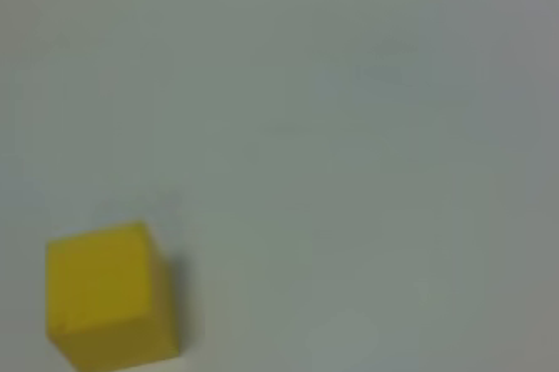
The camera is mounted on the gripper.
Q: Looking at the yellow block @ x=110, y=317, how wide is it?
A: Best guess: 2.0 in.
